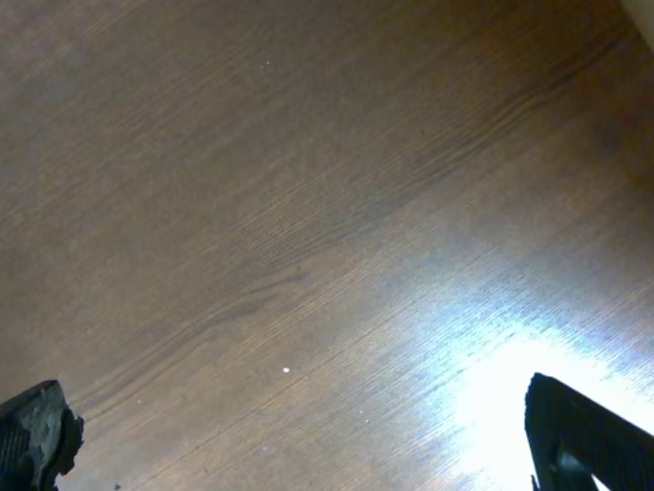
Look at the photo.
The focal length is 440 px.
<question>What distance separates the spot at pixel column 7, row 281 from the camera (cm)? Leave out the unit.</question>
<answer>35.2</answer>
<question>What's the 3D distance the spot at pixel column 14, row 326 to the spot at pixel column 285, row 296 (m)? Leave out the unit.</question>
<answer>0.237</answer>
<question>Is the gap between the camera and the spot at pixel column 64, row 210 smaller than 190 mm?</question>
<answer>No</answer>
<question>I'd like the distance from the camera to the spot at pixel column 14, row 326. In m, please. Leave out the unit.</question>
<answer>0.354</answer>
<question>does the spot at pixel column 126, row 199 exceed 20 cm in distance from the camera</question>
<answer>Yes</answer>
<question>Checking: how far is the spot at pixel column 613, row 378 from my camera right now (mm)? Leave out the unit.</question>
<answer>426</answer>
